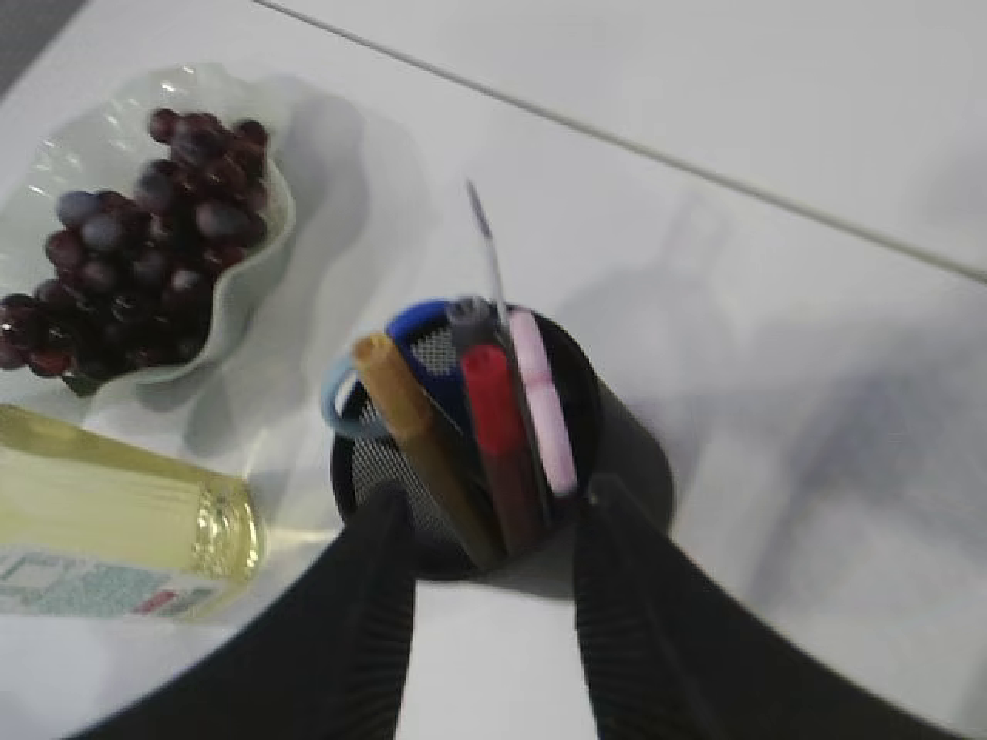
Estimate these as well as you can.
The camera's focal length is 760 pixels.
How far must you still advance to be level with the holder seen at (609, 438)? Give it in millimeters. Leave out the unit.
74
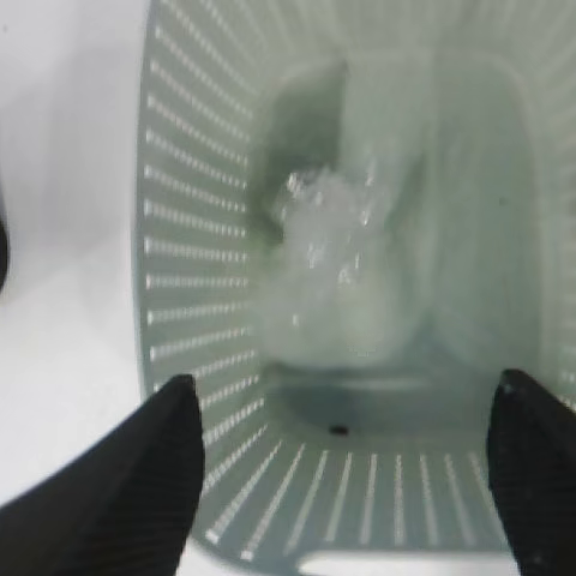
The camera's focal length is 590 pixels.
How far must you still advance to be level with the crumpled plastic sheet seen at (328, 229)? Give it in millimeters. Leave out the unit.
137
